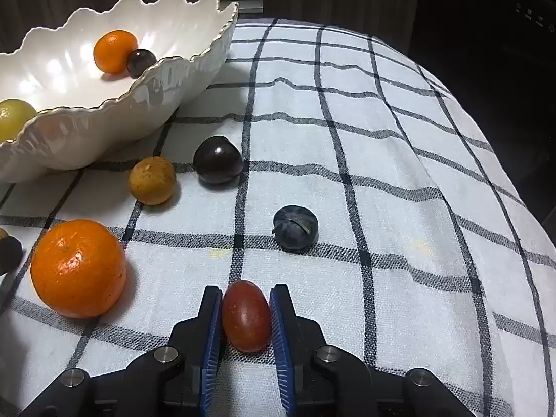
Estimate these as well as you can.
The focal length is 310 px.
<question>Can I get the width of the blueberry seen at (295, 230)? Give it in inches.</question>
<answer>0.8 inches</answer>
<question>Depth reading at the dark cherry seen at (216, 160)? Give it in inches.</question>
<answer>6.4 inches</answer>
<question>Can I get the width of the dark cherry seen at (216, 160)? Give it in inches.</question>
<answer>1.0 inches</answer>
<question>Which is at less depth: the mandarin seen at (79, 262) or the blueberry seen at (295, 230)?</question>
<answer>the mandarin</answer>
